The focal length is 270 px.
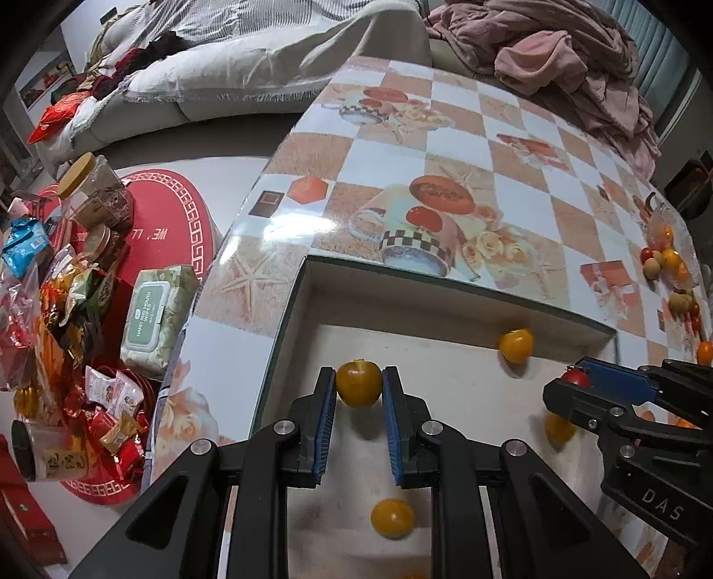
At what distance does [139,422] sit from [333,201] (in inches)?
13.97

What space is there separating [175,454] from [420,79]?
1.537 feet

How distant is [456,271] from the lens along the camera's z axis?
17.2cm

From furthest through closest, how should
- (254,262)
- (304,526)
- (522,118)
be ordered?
(522,118) > (254,262) > (304,526)

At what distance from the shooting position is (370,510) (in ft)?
0.376

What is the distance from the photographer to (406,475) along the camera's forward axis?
0.211ft

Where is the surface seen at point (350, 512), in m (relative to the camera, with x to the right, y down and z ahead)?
(-0.005, 0.109, 0.114)

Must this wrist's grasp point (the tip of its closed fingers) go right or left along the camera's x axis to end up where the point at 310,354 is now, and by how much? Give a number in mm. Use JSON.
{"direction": "left", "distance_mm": 26}

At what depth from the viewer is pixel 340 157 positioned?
206 mm

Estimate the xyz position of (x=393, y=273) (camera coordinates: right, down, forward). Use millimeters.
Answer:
(17, -15, 133)

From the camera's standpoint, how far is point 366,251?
6.82 inches

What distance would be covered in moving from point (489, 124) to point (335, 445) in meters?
0.351

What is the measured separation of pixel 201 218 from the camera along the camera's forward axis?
1.361ft

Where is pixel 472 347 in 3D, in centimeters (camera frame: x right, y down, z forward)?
(6.6, 2.5, 15.1)

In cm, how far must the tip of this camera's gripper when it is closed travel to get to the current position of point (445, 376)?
5.1

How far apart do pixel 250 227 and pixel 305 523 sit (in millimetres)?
189

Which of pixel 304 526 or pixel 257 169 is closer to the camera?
pixel 304 526

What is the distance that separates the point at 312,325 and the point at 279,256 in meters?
0.053

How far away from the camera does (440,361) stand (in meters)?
0.147

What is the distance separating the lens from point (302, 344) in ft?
0.485

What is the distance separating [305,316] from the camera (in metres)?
0.153

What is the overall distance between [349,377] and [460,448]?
5.6cm

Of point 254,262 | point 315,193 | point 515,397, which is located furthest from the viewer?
point 315,193

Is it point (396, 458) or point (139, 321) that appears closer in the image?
point (396, 458)

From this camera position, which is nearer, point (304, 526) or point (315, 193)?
point (304, 526)

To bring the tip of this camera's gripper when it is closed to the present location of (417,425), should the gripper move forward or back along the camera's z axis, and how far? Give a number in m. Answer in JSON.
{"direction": "back", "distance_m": 0.049}

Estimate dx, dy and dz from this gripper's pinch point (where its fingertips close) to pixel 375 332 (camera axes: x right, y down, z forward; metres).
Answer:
(0.009, -0.019, 0.022)
